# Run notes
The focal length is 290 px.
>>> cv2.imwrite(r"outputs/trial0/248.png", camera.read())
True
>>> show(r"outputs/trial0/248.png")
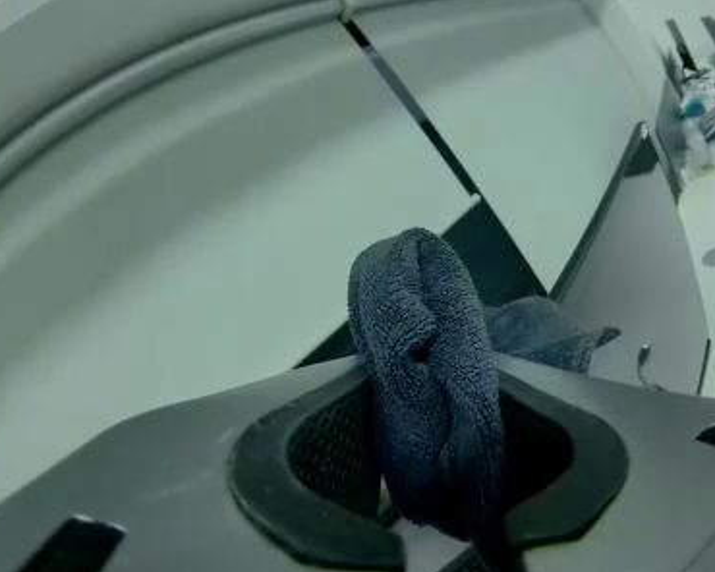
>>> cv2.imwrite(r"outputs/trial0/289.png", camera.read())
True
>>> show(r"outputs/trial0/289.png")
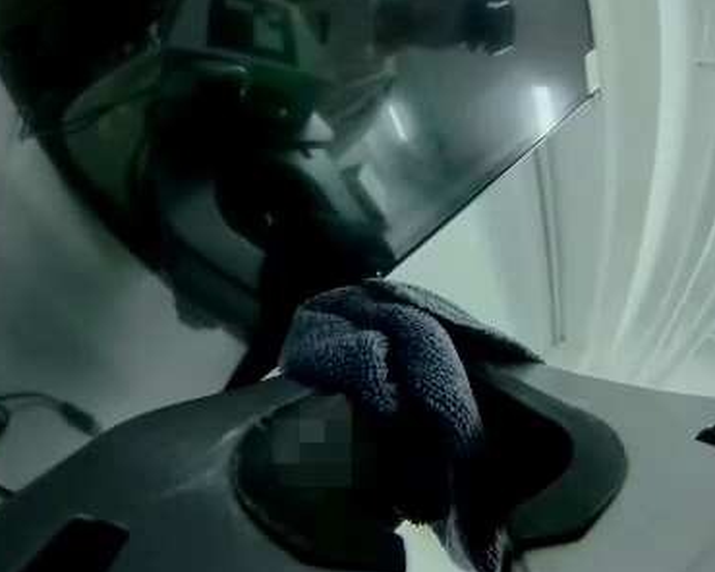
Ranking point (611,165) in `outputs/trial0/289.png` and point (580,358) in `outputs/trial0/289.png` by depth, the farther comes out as point (580,358) in `outputs/trial0/289.png`.
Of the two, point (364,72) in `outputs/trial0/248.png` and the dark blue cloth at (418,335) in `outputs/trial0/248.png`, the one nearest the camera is the dark blue cloth at (418,335) in `outputs/trial0/248.png`.
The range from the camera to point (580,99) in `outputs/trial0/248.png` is 77.5 cm.
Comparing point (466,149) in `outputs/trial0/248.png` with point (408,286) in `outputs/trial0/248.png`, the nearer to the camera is point (408,286) in `outputs/trial0/248.png`.
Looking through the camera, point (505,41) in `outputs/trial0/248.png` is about 66.8 cm away.
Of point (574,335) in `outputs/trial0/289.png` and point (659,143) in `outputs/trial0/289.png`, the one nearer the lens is point (659,143) in `outputs/trial0/289.png`.
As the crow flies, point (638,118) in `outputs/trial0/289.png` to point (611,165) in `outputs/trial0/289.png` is 18.6 cm.
